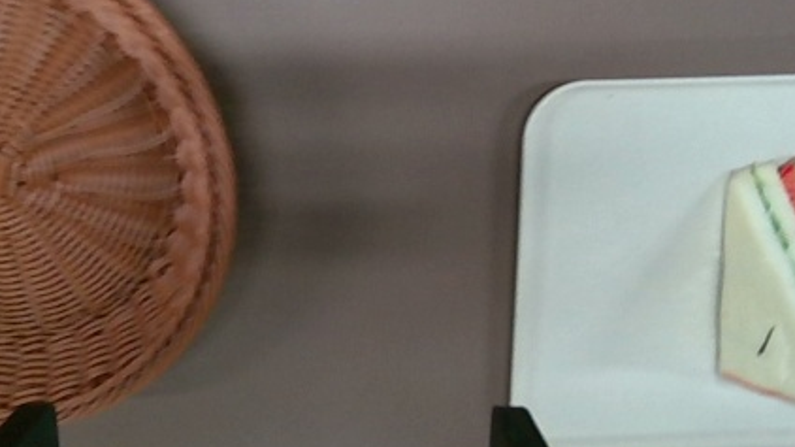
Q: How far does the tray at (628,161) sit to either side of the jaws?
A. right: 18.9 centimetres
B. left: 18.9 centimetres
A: A. right: 18.9 centimetres
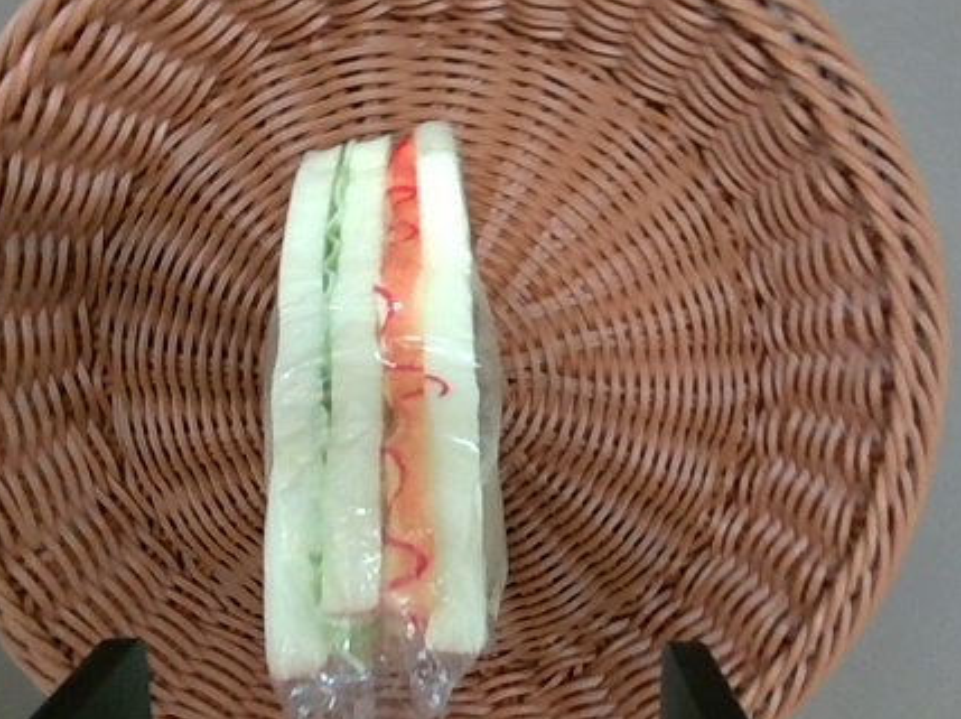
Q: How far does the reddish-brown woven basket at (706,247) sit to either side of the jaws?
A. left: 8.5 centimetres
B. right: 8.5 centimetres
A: B. right: 8.5 centimetres
